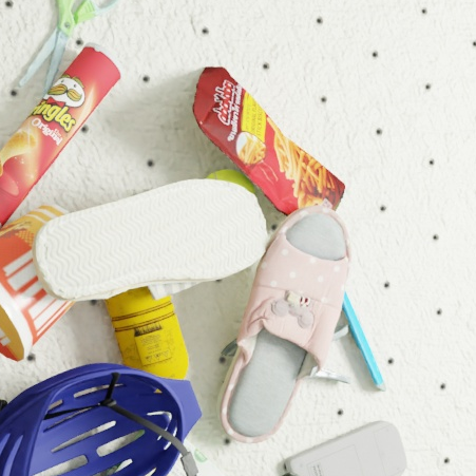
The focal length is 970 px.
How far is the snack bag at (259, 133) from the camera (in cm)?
107.2
